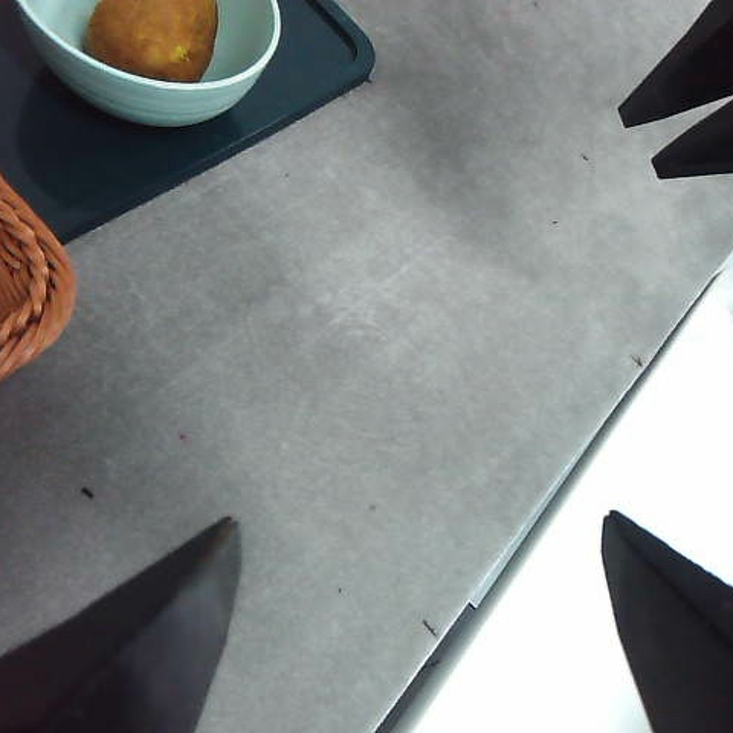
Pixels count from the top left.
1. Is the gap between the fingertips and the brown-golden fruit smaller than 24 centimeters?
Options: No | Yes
No
